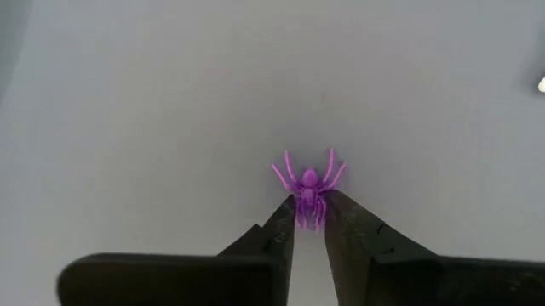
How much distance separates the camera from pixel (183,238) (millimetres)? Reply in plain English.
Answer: About 114mm.
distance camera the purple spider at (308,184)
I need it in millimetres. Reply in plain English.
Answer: 107mm, roughly.
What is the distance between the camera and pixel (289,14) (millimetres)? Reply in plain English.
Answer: 103mm, roughly.
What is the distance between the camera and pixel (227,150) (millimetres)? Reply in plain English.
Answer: It's about 109mm away.
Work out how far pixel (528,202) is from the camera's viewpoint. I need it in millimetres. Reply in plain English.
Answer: It's about 104mm away.
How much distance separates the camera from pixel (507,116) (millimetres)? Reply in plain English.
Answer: About 101mm.
